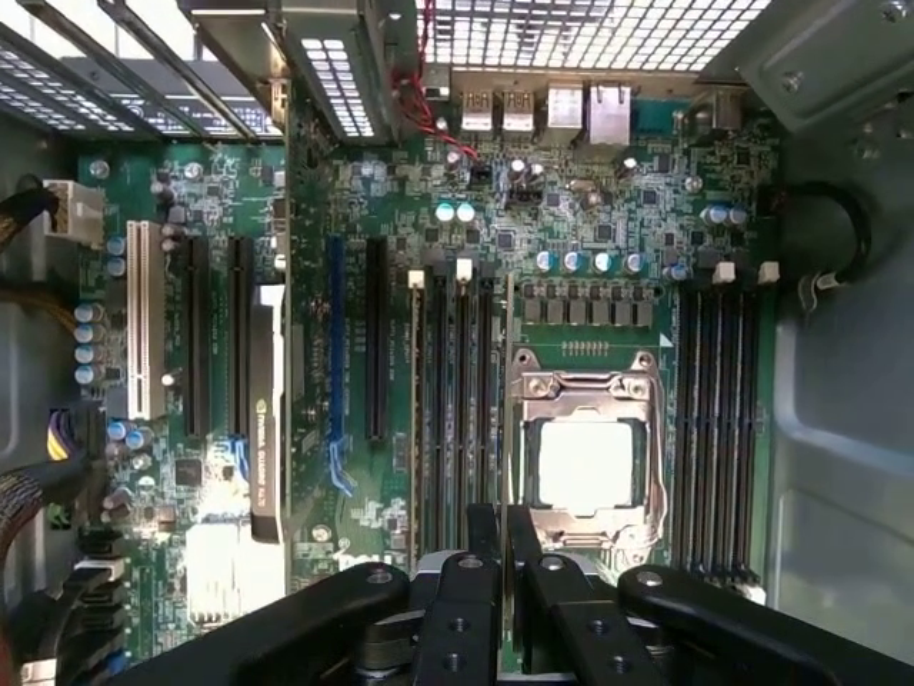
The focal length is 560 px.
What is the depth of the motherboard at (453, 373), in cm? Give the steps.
True size ≈ 31.5 cm
Edge pixels: (78, 382), (769, 367)
Size in pixels = √((769 - 78)² + (382 - 367)²) = 691 px
Depth = focal length · true size / size in pixels = 560 · 31.5 / 691 = 25.5 cm
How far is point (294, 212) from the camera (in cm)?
18.7
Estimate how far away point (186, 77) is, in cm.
18.9
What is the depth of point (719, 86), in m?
0.230
